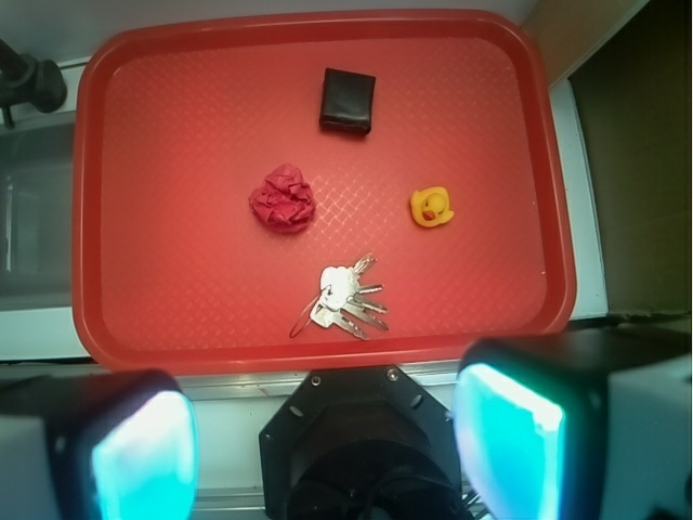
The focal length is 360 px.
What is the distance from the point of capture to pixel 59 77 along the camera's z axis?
0.308 metres

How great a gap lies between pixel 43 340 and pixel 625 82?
1.741 feet

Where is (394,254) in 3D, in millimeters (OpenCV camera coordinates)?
(55, -9, 299)

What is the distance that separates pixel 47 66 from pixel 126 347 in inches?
10.51

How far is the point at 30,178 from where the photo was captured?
307 mm

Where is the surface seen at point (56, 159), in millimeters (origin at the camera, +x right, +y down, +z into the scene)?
(-249, -97, 309)

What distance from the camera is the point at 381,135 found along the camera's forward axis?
30.8cm

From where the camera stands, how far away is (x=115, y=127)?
0.305 meters

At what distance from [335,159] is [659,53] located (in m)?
0.256

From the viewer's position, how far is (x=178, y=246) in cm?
29.7

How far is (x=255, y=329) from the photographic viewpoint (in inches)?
11.50

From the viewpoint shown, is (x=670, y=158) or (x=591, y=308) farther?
(x=591, y=308)

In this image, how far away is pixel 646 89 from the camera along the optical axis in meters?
0.240

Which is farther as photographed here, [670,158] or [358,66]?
[358,66]

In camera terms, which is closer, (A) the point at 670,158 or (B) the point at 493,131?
(A) the point at 670,158

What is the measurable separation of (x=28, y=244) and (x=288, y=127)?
0.840 ft

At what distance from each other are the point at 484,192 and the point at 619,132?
0.120m

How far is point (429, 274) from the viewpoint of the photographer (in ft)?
0.979

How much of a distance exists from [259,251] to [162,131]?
0.451 feet

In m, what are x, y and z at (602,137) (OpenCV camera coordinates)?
(0.240, -0.112, 0.294)

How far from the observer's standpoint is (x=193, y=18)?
305 mm
